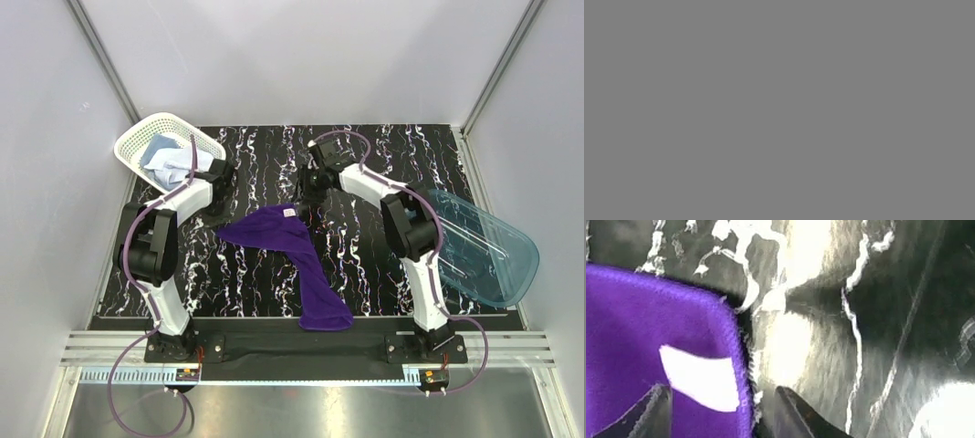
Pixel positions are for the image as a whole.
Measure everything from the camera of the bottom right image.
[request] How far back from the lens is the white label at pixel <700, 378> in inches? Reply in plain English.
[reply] Seen from the camera, the white label at pixel <700, 378> lies at a depth of 7.9in.
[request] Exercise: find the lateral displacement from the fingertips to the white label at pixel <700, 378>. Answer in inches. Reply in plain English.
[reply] The arm's lateral step to align the jaws with the white label at pixel <700, 378> is 0.4in left.
